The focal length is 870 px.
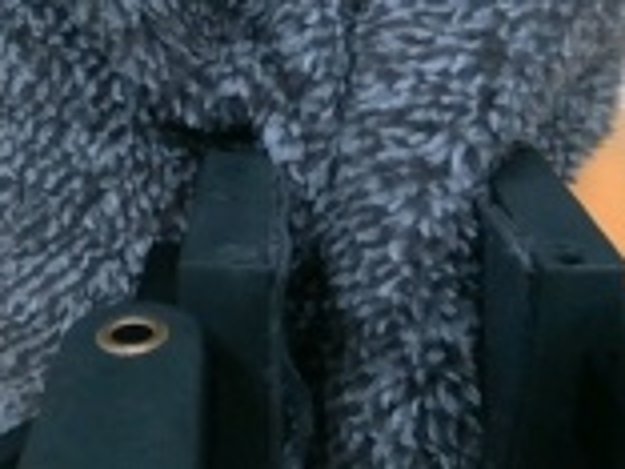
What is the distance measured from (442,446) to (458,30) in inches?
1.55

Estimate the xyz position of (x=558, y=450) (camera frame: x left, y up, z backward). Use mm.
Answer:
(-22, -19, -80)

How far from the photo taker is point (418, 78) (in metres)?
0.082

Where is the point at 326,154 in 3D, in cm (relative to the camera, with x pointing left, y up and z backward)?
(-0.1, 0.8, -8.8)

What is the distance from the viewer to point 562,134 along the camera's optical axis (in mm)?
103

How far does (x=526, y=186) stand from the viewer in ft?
0.279

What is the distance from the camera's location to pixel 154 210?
0.295 ft

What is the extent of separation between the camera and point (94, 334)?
0.227 ft

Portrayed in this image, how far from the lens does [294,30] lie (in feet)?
0.281

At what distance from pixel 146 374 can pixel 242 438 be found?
0.051 feet

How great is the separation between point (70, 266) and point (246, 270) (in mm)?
26

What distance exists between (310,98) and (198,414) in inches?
1.46

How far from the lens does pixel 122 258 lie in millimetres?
90

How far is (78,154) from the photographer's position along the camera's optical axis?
8.7 cm

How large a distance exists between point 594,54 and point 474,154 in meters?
0.021

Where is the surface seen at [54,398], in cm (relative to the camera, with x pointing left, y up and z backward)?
(1.8, -1.2, -6.3)

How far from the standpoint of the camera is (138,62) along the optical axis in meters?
0.084
